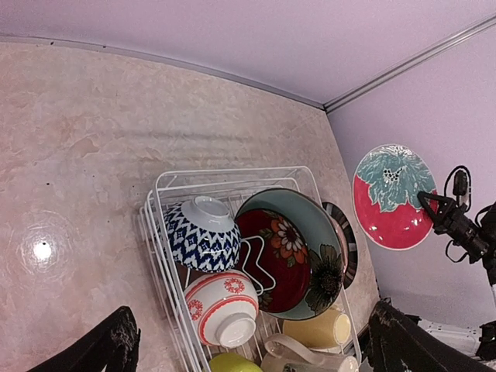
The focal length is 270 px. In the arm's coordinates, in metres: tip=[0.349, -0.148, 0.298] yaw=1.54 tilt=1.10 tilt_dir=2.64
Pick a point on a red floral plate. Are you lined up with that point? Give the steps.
Red floral plate: pixel (283, 260)
Spot straight below the gripper: (100, 305)
Error right in the image ≈ 0.213 m
Error up in the image ≈ 0.076 m
Image right, in the arm's axes = (cos(yaw), sin(yaw)) = (cos(1.54), sin(1.54)) = (0.031, 1.000)
Image up, in the arm's axes = (-sin(yaw), cos(yaw)) = (-1.000, 0.031)
Move = error right * image right + error up * image up = 0.213 * (0.031, 1.000) + 0.076 * (-1.000, 0.031) = (-0.069, 0.215) m
Goal = tip + move = (0.349, -0.148) + (-0.069, 0.215) = (0.280, 0.067) m
Distance to move = sqrt((-0.069)^2 + 0.215^2) = 0.226 m
Lined up (within 0.02 m)? 0.226 >= 0.02, so no
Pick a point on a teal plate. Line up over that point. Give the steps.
Teal plate: pixel (304, 212)
Spot straight below the gripper: (100, 305)
Error right in the image ≈ 0.202 m
Error up in the image ≈ 0.128 m
Image right, in the arm's axes = (cos(yaw), sin(yaw)) = (cos(1.54), sin(1.54)) = (0.031, 1.000)
Image up, in the arm's axes = (-sin(yaw), cos(yaw)) = (-1.000, 0.031)
Move = error right * image right + error up * image up = 0.202 * (0.031, 1.000) + 0.128 * (-1.000, 0.031) = (-0.122, 0.206) m
Goal = tip + move = (0.349, -0.148) + (-0.122, 0.206) = (0.227, 0.058) m
Distance to move = sqrt((-0.122)^2 + 0.206^2) = 0.239 m
Lined up to begin with (within 0.02 m)? 0.239 >= 0.02, so no
